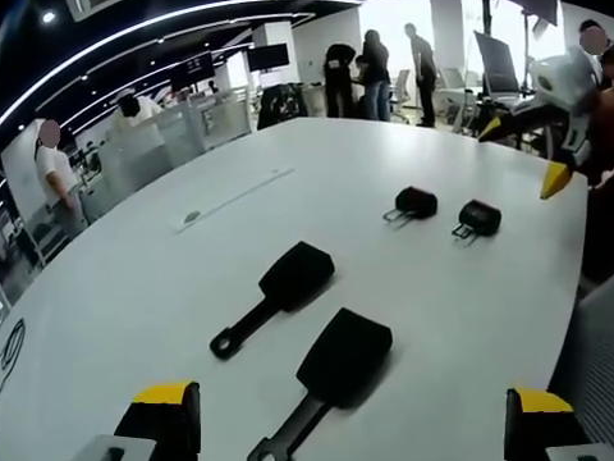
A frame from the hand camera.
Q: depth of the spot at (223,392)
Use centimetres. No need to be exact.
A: 21cm
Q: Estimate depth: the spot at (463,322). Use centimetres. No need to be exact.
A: 21cm
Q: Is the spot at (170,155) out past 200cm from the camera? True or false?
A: False
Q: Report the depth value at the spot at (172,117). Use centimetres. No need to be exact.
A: 99cm
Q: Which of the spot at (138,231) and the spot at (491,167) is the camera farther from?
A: The spot at (138,231)
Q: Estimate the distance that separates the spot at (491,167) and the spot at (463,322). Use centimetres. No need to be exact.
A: 41cm
